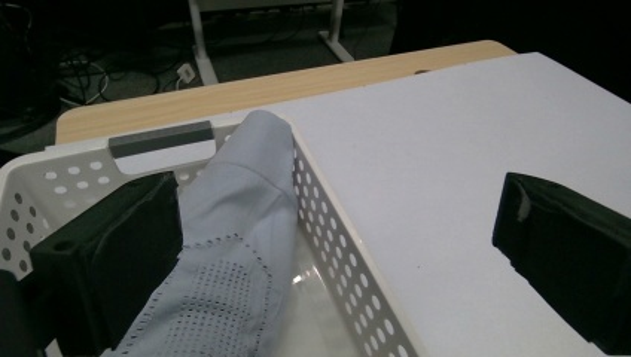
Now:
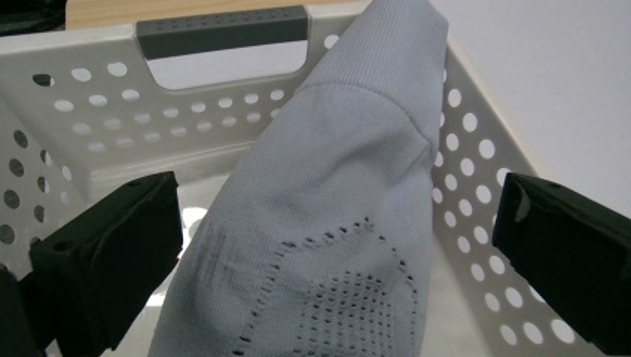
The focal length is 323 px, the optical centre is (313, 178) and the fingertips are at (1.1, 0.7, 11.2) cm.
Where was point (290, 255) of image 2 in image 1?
[186, 252]
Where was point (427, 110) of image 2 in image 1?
[279, 173]
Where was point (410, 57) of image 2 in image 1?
[263, 146]
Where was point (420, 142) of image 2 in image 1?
[275, 191]
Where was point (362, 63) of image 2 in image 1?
[235, 151]
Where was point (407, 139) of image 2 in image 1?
[264, 190]
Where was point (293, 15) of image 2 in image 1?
[202, 127]
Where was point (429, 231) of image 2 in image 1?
[287, 244]
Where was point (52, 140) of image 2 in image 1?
[50, 212]
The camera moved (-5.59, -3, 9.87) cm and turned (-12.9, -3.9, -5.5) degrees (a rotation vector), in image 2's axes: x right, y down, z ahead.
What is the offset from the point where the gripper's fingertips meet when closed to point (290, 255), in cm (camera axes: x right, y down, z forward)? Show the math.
Match in image 1: (186, 252)
Lens distortion: small
Corrected for the turn = (186, 252) rotated by (12.9, 3.9, 5.5) degrees = (210, 166)
Shift in y = 166 − 255 = -89 px
Pixels from centre = 166 − 178 = -12 px
Depth = (focal length × move down − pixels from centre × move ahead) ÷ shift = (323 × (-3) − (-12) × 9.87) ÷ (-89) = (-969 − (-118.44)) ÷ (-89) = -850.56 ÷ (-89) = 9.6 cm
Right of the camera = (x − centre x) × depth ÷ focal length = (290 − 313) × 9.6 ÷ 323 = -0.7 cm
Down from the camera = (y − centre y) × depth ÷ focal length = (255 − 178) × 9.6 ÷ 323 = 2.3 cm
Offset = (right, down, depth) − fingertips = (-0.7, 2.3, 9.6) − (1.1, 0.7, 11.2) = (-1.8, 1.6, -1.6) cm
If I closed now, would that point be between the fingertips? maybe
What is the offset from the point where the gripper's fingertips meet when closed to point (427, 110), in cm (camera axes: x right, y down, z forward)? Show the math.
Match in image 1: (279, 173)
Lens distortion: small
Corrected for the turn = (279, 173) rotated by (12.9, 3.9, 5.5) degrees = (305, 97)
Shift in x = 305 − 427 = -122 px
Pixels from centre = 305 − 313 = -8 px
Depth = (focal length × move right − pixels from centre × move ahead) ÷ shift = (323 × (-5.59) − (-8) × 9.87) ÷ (-122) = (-1805.57 − (-78.96)) ÷ (-122) = -1726.61 ÷ (-122) = 14.2 cm
Right of the camera = (x − centre x) × depth ÷ focal length = (427 − 313) × 14.2 ÷ 323 = 5.0 cm
Down from the camera = (y − centre y) × depth ÷ focal length = (110 − 178) × 14.2 ÷ 323 = -3.0 cm
Offset = (right, down, depth) − fingertips = (5.0, -3.0, 14.2) − (1.1, 0.7, 11.2) = (3.9, -3.7, 3.0) cm
If I closed now, would that point be between the fingertips? no
